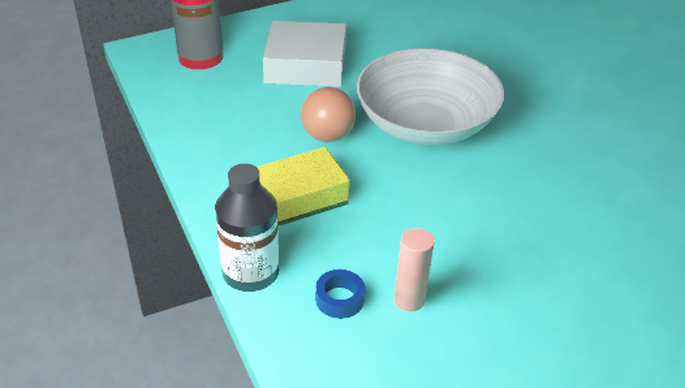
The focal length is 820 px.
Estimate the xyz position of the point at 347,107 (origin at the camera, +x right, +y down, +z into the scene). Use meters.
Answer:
(0.004, -0.102, 0.986)

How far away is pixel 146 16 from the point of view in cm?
136.8

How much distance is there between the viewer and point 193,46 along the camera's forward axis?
3.638 ft

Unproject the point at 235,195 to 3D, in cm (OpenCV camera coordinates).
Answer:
(-10.2, 0.2, 77.3)

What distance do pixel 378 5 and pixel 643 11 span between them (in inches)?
15.16

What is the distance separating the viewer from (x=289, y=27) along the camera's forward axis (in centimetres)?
114.3

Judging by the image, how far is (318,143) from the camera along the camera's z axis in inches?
40.18

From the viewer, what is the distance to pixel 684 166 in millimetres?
1008

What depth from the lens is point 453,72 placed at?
1.085m

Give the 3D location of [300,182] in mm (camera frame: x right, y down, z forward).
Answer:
(-47, -12, 908)

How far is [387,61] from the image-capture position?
107.5cm

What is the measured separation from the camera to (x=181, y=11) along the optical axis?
1.077m

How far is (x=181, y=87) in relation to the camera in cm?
110.2

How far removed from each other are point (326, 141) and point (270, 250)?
0.229m
